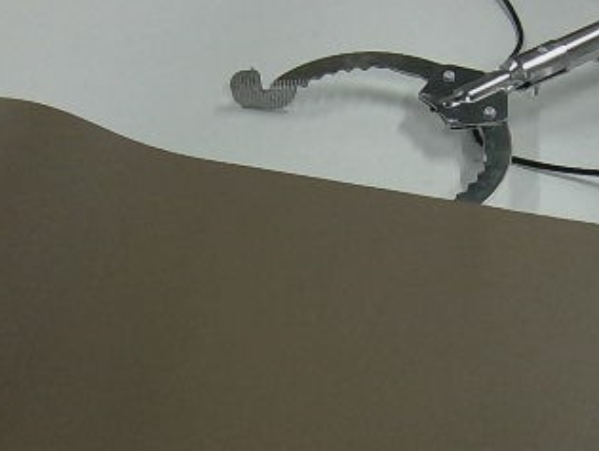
How far back from the lens is point x=337, y=271 (cm)?
About 26.6 centimeters from the camera.
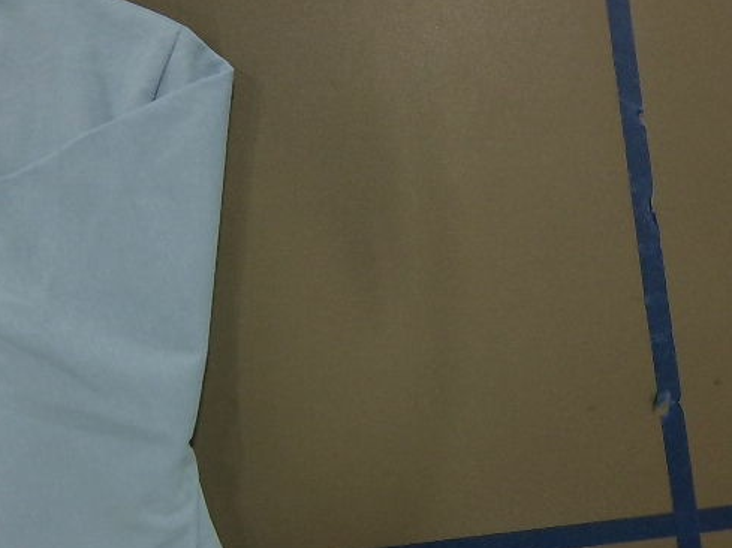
How far back from the lens is point x=160, y=485 (cm)?
About 27.9 centimeters from the camera.
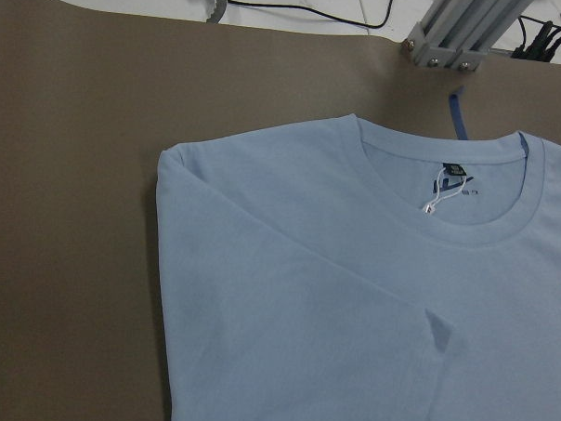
How far back from the lens is point x=304, y=92 (cm)?
About 35.3 centimeters from the camera.
